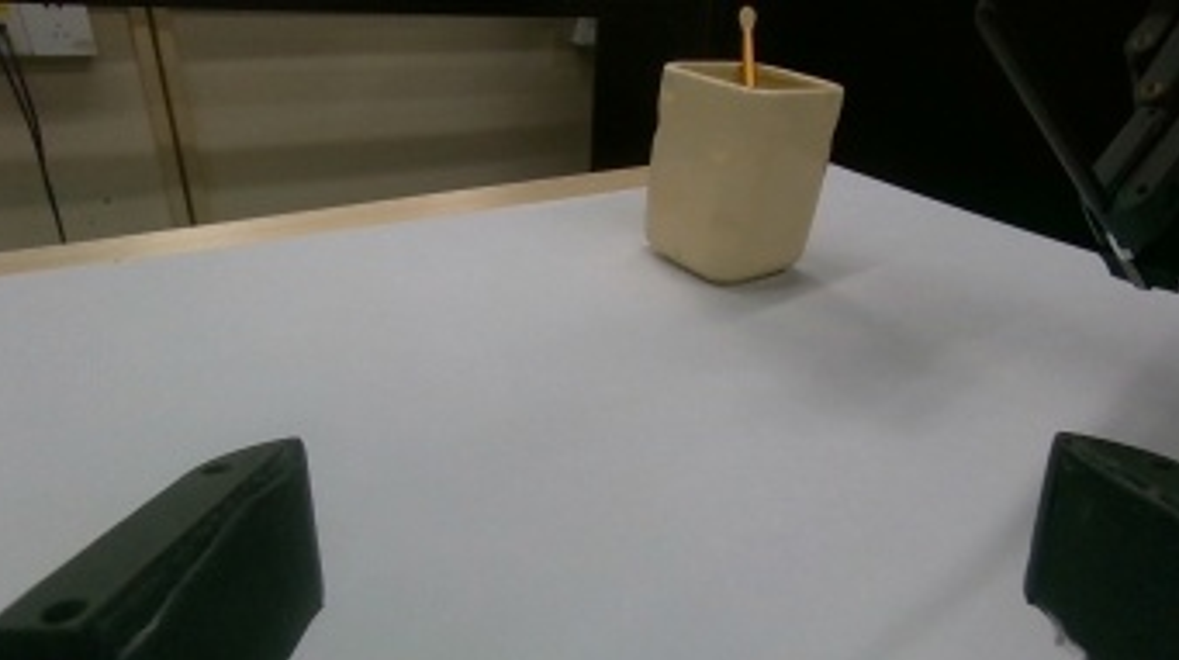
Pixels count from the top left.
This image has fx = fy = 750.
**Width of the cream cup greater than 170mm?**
No

